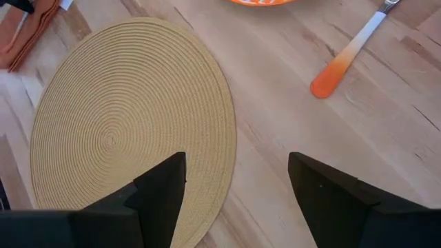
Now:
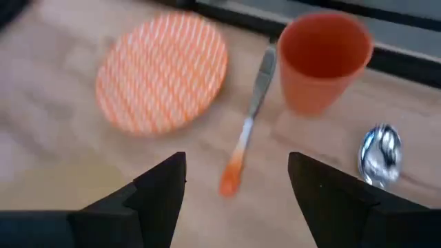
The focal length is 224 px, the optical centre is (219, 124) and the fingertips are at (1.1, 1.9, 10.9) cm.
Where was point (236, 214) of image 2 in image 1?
[321, 119]
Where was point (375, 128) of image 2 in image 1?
out of view
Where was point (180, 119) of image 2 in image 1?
out of view
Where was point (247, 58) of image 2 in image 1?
out of view
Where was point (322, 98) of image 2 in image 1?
out of view
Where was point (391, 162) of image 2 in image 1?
out of view
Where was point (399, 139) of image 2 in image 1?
out of view
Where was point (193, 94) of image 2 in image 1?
out of view
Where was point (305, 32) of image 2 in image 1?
out of view
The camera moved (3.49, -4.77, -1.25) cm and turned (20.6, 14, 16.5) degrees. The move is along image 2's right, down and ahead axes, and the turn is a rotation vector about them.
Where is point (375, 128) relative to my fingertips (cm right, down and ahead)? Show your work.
Match in image 1: out of view, so can't triangulate
Depth by eye ~ 23.4 cm
Right of the camera ~ 16.5 cm
Down from the camera ~ 0.4 cm
Offset = (right, down, depth) - fingertips = (16.5, 0.4, 23.4) - (1.1, 1.9, 10.9) = (15.4, -1.5, 12.5) cm
If I closed now, would that point be between the fingertips? no
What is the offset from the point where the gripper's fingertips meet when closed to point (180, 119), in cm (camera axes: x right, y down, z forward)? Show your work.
Match in image 1: out of view, so can't triangulate
Depth by eye ~ 30.8 cm
Right of the camera = (x - centre x) * depth / focal length = (180 - 219) * 30.8 / 224 = -5.4 cm
Down from the camera = (y - centre y) * depth / focal length = (119 - 124) * 30.8 / 224 = -0.7 cm
Offset = (right, down, depth) - fingertips = (-5.4, -0.7, 30.8) - (1.1, 1.9, 10.9) = (-6.5, -2.6, 19.9) cm
If I closed now, would that point be between the fingertips? no
